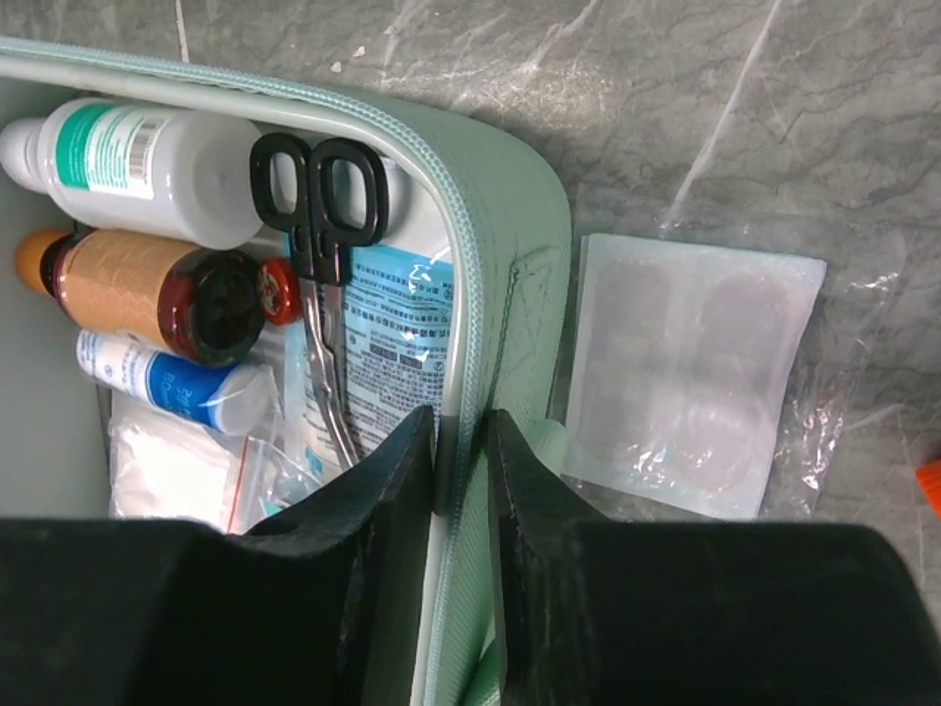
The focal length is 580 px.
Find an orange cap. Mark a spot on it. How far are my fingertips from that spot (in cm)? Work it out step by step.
Where the fingertips would meet: pixel (461, 421), depth ≈ 14.9 cm
Orange cap: pixel (31, 250), depth ≈ 22.6 cm
Ahead = object depth − fingertip depth = 22.6 − 14.9 = 7.7 cm
Right of the fingertips ≈ -17.3 cm
Down from the fingertips ≈ -5.8 cm
Straight-line distance = √(ahead² + right² + down²) = √(7.7² + (-17.3)² + (-5.8)²) = 19.8 cm
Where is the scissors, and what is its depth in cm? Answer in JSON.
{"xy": [315, 227], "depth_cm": 18.6}
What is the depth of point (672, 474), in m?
0.20
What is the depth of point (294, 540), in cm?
6.8
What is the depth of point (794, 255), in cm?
16.5
